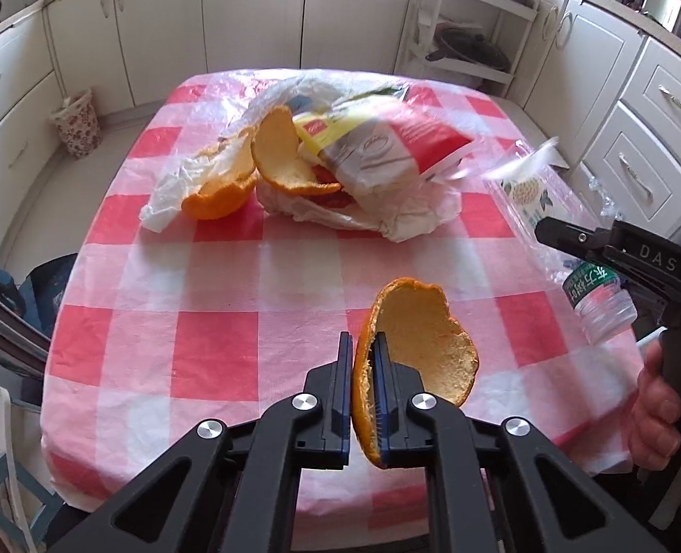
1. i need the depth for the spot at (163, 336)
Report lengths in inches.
6.6 in
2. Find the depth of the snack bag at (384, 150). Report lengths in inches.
7.8 in
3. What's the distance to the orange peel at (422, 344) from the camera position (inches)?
5.0 in
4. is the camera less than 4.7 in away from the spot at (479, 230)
no
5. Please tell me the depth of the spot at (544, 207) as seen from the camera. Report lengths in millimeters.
170 mm
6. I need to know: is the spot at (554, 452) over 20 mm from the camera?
yes
